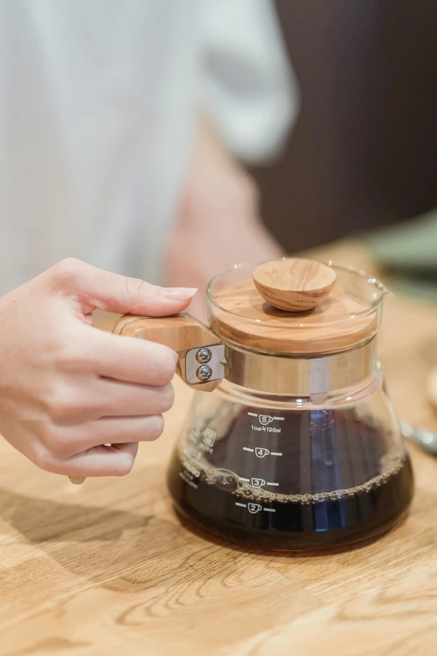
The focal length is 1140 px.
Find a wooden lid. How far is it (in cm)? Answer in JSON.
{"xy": [295, 327], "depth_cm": 57.5}
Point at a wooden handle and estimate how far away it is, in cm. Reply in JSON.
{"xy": [176, 340], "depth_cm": 56.9}
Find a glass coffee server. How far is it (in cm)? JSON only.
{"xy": [285, 409], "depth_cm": 58.9}
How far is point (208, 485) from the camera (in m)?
0.606
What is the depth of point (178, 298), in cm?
57.9
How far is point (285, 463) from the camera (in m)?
0.588
